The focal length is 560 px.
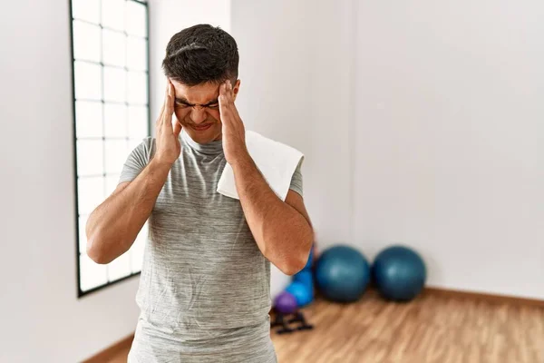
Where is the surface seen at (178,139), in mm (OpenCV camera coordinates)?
(-200, -90, 1193)

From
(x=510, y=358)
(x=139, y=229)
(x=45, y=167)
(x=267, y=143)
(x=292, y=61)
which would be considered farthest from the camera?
(x=292, y=61)

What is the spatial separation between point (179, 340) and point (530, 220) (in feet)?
12.6

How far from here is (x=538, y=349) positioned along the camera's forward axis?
3.38 meters

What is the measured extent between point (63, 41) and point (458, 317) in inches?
124

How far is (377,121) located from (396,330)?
1784 millimetres

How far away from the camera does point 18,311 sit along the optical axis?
2.57 meters

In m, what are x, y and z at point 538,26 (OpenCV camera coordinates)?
(1.98, -1.15, 4.17)

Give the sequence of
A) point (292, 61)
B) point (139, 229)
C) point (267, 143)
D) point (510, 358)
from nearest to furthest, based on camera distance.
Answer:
point (139, 229), point (267, 143), point (510, 358), point (292, 61)

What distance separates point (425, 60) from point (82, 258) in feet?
9.96

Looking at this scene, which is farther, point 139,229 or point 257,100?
point 257,100

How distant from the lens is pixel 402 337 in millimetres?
3611

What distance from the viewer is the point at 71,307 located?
291 cm

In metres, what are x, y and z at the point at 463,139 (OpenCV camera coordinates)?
(1.52, -0.33, 4.44)

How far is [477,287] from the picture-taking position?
4.48m

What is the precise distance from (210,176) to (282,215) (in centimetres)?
19

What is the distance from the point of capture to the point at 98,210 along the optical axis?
1134mm

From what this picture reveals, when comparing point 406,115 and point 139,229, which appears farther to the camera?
point 406,115

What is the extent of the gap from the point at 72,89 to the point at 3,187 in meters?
0.66

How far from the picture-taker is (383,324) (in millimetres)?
3877

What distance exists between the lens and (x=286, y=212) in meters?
1.13

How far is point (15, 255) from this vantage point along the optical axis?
8.32 feet

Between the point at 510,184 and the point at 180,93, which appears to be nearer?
the point at 180,93
